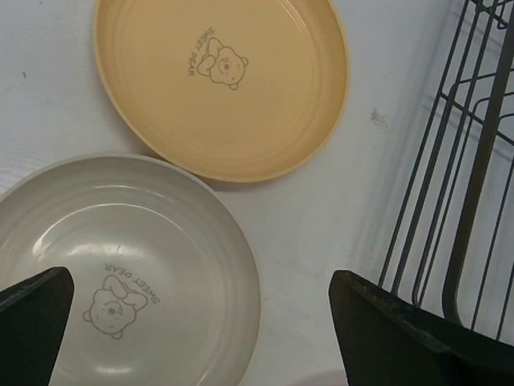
From the image, the width of the bear near <219, 64> is estimated at 1.4 inches.
From the viewpoint of this photo, the bear near <219, 64> is 13.4 inches away.
